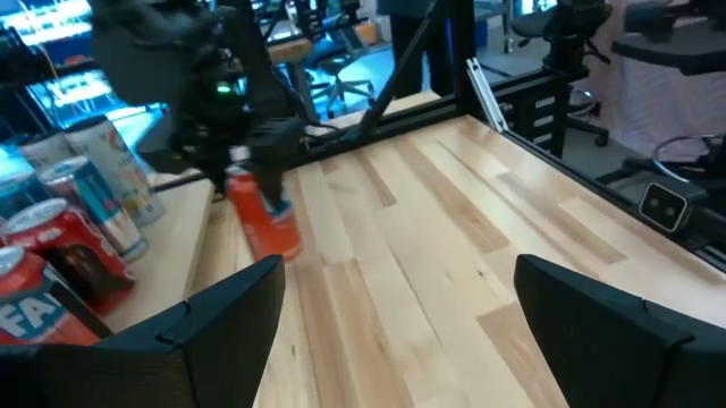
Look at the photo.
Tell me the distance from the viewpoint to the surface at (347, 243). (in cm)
The depth is 52.5 centimeters.

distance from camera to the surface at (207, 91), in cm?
It's 31.1 centimeters away.

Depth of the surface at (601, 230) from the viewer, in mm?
I'd estimate 464 millimeters.

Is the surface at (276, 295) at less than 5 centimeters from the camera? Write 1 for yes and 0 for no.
0

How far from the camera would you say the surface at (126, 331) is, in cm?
The depth is 6.3 centimeters.

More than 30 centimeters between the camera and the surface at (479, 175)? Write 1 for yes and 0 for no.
1

